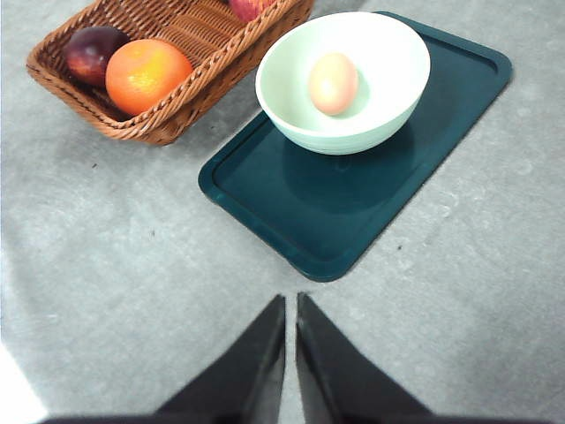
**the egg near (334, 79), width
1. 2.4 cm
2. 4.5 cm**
2

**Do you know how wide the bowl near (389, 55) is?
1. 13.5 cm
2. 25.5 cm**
1

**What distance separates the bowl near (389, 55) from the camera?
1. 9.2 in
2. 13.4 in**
2

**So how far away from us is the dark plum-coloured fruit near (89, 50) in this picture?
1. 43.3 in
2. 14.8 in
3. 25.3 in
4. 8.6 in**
2

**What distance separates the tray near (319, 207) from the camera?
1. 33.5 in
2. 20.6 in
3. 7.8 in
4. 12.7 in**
4

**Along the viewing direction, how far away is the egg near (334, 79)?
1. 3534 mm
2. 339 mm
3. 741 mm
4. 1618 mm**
2

